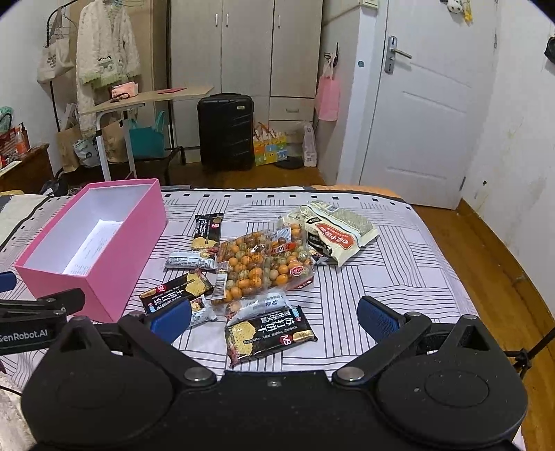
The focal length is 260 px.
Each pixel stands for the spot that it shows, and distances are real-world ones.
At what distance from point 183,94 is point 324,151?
1038 mm

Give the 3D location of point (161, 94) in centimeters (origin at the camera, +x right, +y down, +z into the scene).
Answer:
(-54.4, -71.4, 103.0)

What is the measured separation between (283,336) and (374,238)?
1.102 feet

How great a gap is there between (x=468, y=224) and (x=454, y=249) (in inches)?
14.87

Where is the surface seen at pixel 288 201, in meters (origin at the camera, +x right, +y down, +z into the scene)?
(0.041, -0.103, 0.672)

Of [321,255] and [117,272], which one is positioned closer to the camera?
[117,272]

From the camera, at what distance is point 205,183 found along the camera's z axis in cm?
163.0

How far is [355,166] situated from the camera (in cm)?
147.7

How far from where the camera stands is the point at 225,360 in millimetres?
317

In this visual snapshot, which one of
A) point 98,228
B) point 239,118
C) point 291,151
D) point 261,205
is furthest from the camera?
point 291,151

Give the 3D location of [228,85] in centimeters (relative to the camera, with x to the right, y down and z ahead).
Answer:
(-32.2, -110.8, 158.8)

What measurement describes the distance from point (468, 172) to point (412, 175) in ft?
1.55

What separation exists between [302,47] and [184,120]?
1.02 meters

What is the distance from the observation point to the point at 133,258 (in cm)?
39.0

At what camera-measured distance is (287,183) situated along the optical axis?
5.528 feet

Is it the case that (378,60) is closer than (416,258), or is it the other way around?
(416,258)

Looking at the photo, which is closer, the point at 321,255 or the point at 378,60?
the point at 321,255

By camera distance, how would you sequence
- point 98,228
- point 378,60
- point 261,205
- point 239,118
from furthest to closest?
point 239,118, point 378,60, point 261,205, point 98,228

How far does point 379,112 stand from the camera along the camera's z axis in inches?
49.39

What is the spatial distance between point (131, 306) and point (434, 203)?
6.369ft

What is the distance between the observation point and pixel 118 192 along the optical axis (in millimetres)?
489

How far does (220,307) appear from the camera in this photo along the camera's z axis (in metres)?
0.36

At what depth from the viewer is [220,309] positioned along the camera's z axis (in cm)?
35.7
